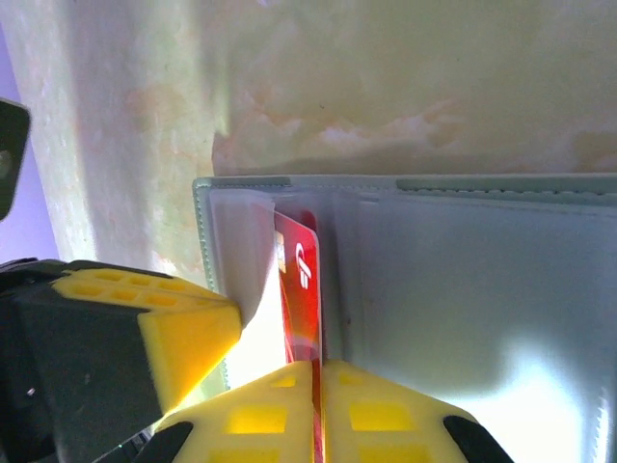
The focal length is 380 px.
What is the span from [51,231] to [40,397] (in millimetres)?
537

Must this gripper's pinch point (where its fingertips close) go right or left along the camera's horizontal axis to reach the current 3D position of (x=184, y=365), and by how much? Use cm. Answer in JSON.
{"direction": "left", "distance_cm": 4.4}

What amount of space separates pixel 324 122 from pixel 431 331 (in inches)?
2.52

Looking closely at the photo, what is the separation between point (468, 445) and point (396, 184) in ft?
0.191

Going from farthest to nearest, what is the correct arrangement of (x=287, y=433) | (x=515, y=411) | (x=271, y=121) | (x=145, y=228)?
(x=145, y=228) > (x=271, y=121) > (x=515, y=411) > (x=287, y=433)

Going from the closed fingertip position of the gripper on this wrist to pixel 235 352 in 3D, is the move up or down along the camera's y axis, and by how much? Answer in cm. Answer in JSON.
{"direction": "down", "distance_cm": 1.9}

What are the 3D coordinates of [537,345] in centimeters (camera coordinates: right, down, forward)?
(4.7, 2.3, 7.7)

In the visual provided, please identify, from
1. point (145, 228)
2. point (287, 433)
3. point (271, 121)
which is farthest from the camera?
point (145, 228)

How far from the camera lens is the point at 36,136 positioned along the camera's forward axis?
1.453ft

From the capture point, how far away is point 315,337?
0.305ft

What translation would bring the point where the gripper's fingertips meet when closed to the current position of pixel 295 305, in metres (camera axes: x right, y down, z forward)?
(-0.006, -0.017, 0.009)

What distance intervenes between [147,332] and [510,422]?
0.334ft

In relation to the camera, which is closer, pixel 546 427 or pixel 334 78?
pixel 546 427

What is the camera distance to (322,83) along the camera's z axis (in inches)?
4.14

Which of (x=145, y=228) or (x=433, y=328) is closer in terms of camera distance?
(x=433, y=328)

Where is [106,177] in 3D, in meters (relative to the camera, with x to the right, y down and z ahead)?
(-0.150, -0.040, 0.273)

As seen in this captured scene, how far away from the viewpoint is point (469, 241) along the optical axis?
0.262 feet

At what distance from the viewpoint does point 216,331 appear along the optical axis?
0.445 ft

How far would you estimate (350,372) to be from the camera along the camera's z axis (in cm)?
8.2

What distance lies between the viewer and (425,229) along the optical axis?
8.6cm

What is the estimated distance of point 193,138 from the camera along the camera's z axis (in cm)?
16.6

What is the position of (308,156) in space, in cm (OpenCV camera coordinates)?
(-0.1, -2.3, 11.6)

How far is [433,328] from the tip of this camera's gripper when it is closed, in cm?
3.1

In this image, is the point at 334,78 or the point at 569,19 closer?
the point at 569,19

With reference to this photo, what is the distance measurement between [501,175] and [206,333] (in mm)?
105

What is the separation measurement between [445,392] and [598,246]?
52mm

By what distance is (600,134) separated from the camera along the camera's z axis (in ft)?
0.207
